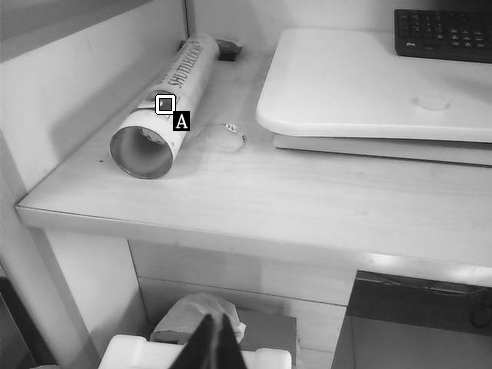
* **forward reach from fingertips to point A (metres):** 0.342
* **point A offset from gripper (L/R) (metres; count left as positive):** 0.097
